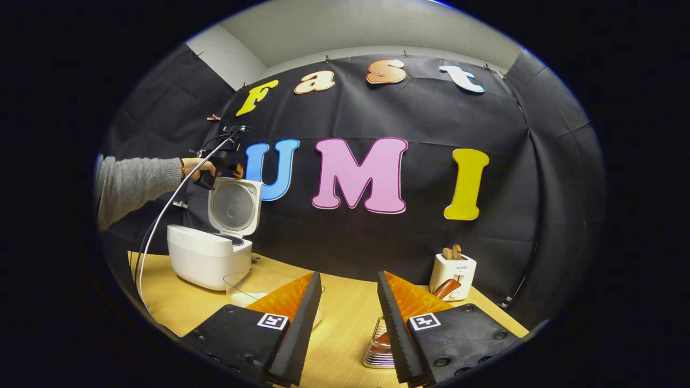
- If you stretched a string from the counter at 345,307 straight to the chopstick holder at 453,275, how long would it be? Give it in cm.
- about 33.9 cm
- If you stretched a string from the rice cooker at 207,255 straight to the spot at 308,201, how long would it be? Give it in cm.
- about 44.4 cm
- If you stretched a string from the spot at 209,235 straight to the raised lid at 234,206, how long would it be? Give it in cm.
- about 23.0 cm
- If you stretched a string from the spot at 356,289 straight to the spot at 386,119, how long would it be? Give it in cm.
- about 74.4 cm
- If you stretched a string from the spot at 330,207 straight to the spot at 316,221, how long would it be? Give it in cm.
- about 9.3 cm
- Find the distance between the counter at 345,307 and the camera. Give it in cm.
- about 41.9 cm
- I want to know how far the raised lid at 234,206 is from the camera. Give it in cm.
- about 56.3 cm
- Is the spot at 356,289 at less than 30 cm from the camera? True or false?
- false
